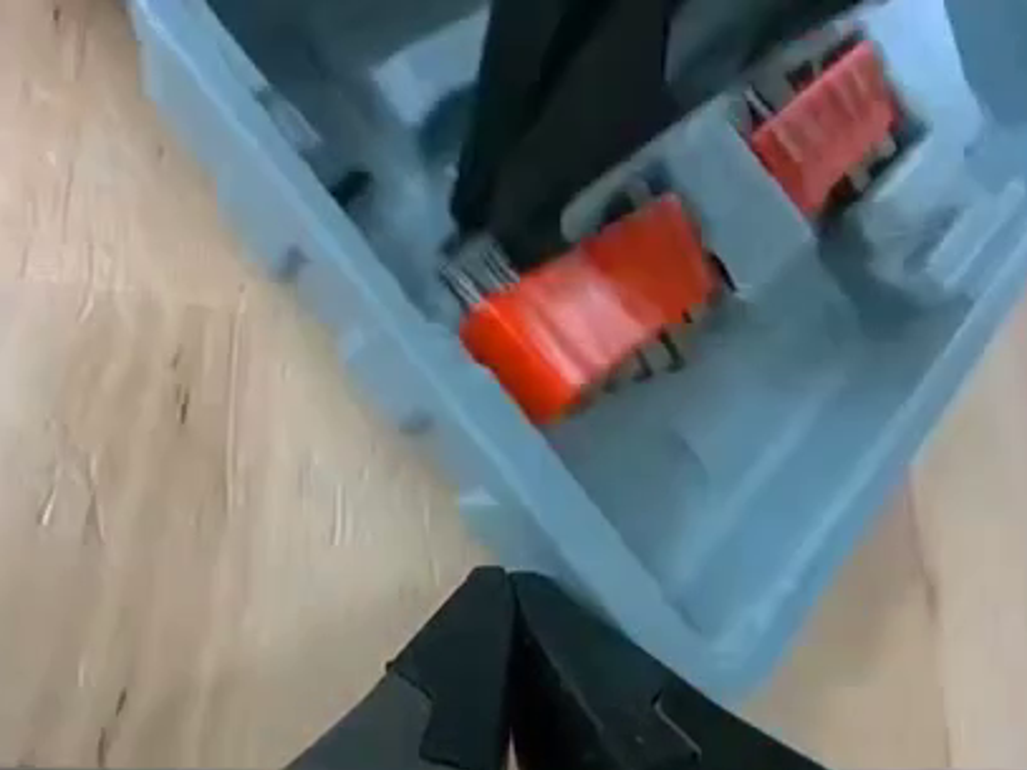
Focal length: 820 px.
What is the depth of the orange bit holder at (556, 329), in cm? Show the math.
Real size ≈ 1.6 cm
Opposite edges: (559, 257), (631, 351)
Apparent size = sqrt((631 - 559)^2 + (351 - 257)^2) = 118 px
Depth = focal length * real size / apparent size = 820 * 1.6 / 118 = 11.1 cm
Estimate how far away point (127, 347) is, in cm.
10.7
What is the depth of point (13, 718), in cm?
9.2
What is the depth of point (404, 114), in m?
0.125
